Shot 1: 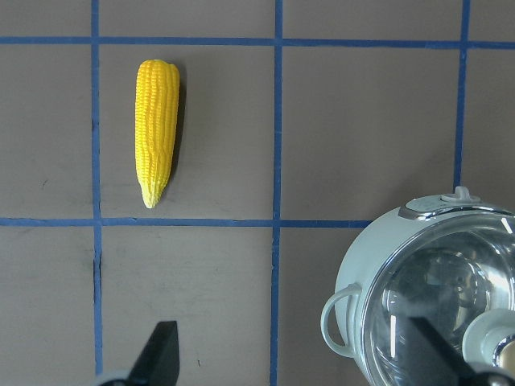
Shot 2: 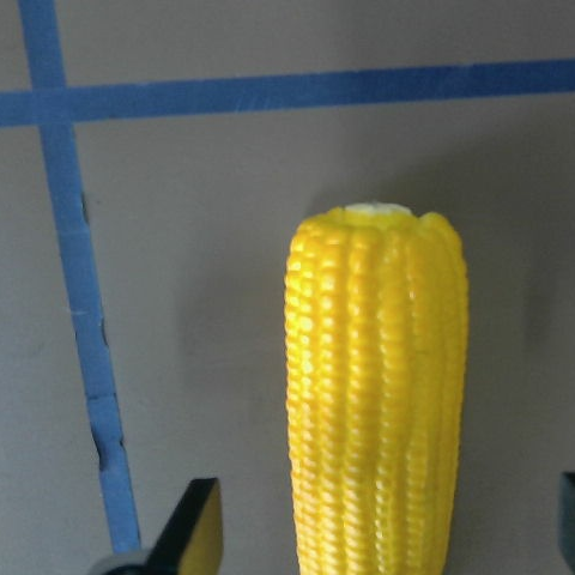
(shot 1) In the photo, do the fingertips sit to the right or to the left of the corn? right
